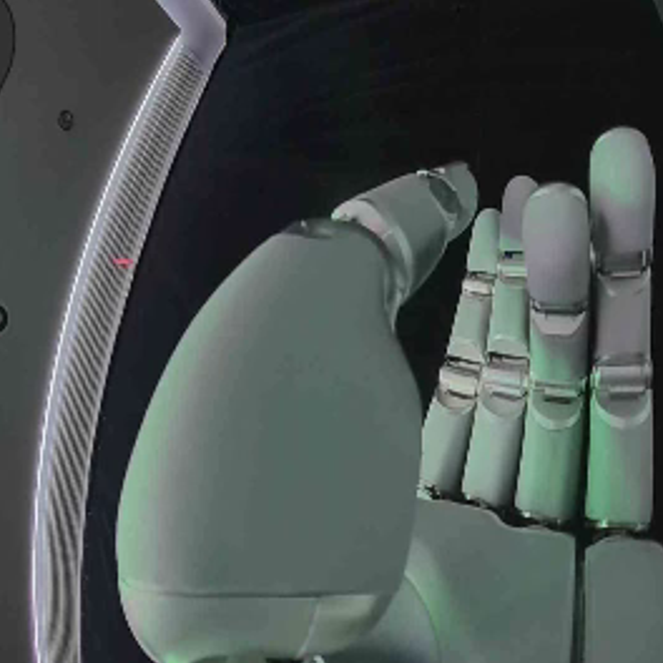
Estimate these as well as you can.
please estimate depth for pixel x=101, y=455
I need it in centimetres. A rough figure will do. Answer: I'd say 127 cm.
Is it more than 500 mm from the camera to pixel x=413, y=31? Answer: yes
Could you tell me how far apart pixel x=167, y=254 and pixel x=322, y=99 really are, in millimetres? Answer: roughly 750 mm
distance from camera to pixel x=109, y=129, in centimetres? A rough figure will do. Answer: I'd say 128 cm.
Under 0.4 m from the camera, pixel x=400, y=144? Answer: no
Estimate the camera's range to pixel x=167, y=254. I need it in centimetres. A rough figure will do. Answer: Depth: 125 cm.
